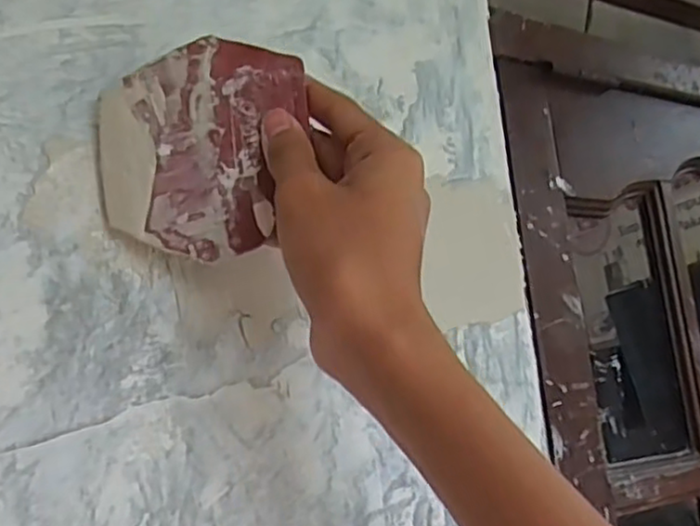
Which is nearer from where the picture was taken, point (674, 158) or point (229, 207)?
point (229, 207)

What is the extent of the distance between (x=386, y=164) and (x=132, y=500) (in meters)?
0.178

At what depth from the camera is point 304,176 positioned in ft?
0.892

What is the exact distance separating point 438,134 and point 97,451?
26.5 cm

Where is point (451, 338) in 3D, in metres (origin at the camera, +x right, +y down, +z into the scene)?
(0.060, 0.044, 0.407)

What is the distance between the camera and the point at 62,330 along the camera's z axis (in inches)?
11.70

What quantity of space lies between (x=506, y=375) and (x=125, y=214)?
23.8cm

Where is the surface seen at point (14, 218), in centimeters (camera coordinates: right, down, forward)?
(-14.4, -1.9, 29.8)

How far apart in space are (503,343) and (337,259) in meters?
0.203

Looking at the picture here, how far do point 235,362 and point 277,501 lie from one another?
2.69 inches

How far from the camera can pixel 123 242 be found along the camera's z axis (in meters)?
0.317

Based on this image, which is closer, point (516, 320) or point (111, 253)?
point (111, 253)

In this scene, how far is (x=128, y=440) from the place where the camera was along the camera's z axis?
301 mm

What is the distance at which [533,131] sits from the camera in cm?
52.8

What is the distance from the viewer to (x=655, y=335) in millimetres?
561

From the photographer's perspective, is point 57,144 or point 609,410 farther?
point 609,410

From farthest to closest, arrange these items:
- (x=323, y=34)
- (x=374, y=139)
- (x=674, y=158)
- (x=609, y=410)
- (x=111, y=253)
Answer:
1. (x=674, y=158)
2. (x=609, y=410)
3. (x=323, y=34)
4. (x=111, y=253)
5. (x=374, y=139)

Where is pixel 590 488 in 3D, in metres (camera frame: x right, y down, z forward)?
(0.165, 0.154, 0.477)

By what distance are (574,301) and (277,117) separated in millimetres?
293

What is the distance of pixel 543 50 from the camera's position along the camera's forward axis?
1.803ft

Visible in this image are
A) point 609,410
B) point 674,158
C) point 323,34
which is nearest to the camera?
point 323,34

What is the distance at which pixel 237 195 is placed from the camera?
31.1 cm

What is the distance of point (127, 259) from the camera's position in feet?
1.041
